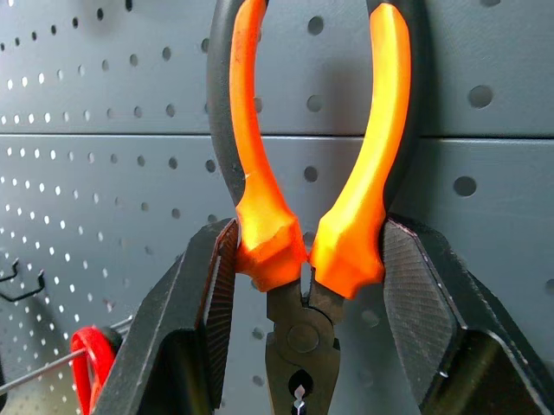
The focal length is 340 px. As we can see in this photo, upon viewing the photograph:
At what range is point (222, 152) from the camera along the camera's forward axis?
0.281 feet

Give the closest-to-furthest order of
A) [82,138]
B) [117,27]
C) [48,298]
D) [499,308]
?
[499,308] < [117,27] < [82,138] < [48,298]

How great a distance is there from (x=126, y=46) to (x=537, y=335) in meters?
0.20

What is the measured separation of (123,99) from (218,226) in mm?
123

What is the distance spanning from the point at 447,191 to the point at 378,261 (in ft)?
0.11

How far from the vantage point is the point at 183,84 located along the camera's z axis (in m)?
0.15

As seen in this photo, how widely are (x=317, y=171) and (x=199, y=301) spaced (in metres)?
0.07

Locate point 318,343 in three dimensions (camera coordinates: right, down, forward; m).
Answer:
(0.012, 0.037, 0.091)

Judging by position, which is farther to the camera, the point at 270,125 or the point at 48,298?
the point at 48,298

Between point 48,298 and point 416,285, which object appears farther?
point 48,298

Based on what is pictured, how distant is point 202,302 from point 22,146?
0.25 m

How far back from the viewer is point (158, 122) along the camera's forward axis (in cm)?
16.3

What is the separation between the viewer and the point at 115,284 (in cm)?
20.8

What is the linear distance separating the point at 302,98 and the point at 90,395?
0.560 feet

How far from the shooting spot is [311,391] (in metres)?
0.09

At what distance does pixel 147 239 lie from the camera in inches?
7.18

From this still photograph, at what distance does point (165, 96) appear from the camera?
6.22 inches

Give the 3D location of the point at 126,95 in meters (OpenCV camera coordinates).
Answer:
(-0.074, -0.057, 0.172)

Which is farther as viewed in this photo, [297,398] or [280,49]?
[280,49]

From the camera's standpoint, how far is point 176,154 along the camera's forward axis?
160 millimetres

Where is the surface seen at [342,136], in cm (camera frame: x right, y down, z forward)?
(2.5, -2.5, 11.8)

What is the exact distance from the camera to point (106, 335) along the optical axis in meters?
0.17

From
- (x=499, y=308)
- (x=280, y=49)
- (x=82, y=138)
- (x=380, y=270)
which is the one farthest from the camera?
(x=82, y=138)
